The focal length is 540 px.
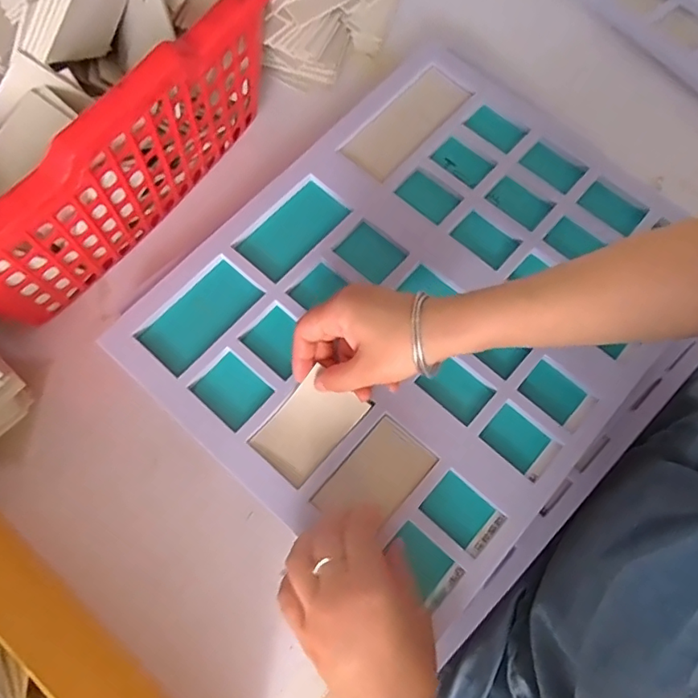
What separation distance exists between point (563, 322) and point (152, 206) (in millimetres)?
357

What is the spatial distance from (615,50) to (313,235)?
1.326ft

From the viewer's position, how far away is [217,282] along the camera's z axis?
1.555ft

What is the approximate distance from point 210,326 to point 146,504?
17.7 centimetres

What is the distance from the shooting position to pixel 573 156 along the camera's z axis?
50.2 centimetres

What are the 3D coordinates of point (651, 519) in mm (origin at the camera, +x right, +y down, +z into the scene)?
(216, 122, 376)

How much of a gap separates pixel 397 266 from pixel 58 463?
0.343 m

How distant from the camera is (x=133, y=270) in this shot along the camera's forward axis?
1.687 ft

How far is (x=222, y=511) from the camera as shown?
50.0 cm

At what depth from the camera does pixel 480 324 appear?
0.343 m

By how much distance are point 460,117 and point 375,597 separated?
1.420 ft

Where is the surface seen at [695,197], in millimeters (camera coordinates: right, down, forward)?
(347, -151, 541)

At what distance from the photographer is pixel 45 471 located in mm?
461

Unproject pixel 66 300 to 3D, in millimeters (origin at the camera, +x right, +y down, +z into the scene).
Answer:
(-249, -42, 480)

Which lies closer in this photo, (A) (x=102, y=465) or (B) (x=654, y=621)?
(B) (x=654, y=621)

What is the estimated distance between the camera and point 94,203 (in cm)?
41.4

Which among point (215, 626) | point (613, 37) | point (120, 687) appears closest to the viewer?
point (120, 687)

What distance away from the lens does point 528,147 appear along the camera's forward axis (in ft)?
1.694

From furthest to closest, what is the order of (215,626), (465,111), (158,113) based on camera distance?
(465,111)
(215,626)
(158,113)

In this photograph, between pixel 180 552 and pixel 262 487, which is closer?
pixel 262 487

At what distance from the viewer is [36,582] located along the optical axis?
1.278 feet

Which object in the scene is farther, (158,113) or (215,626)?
(215,626)

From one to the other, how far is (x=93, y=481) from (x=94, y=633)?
5.21 inches
